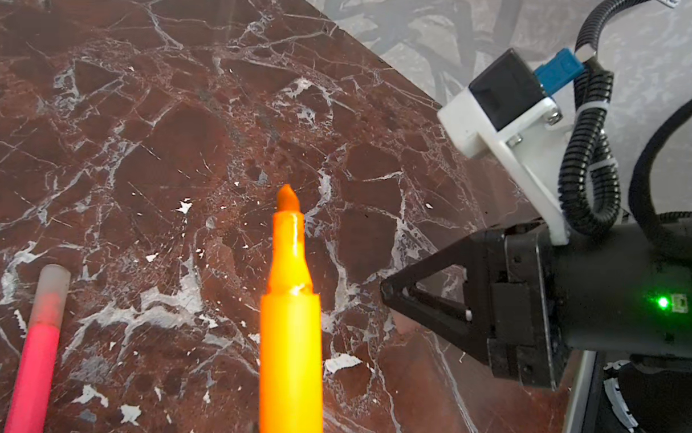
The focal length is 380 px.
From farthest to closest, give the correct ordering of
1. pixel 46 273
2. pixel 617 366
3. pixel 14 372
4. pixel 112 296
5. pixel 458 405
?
pixel 617 366 > pixel 458 405 > pixel 112 296 > pixel 46 273 > pixel 14 372

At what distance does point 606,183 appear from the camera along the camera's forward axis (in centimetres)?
19.7

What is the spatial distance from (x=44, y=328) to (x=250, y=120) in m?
0.253

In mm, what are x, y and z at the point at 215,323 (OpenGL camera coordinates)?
(-85, -65, -235)

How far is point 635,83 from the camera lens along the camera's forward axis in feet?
1.719

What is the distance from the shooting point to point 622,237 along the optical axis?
18.8 cm

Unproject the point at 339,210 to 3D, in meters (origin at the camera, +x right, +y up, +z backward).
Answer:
(-0.008, 0.004, -0.349)

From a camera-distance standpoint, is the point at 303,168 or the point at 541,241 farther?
the point at 303,168

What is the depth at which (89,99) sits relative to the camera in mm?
306

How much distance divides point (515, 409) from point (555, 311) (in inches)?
5.58

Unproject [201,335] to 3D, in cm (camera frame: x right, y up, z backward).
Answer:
(-9.1, -7.0, -22.6)

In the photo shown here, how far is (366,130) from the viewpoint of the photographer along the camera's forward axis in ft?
1.478

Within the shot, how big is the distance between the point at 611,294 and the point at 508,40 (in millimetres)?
476

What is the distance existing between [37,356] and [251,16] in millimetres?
460

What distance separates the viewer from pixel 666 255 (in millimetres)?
175

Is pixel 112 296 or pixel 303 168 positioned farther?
pixel 303 168

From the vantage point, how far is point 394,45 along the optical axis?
2.131ft

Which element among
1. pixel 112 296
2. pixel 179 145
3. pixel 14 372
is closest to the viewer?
pixel 14 372

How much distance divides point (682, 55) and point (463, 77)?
0.234m

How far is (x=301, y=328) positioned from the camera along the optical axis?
88 mm

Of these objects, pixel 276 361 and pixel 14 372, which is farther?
pixel 14 372

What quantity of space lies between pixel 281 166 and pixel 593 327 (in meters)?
0.256

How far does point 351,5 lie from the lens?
65.9cm
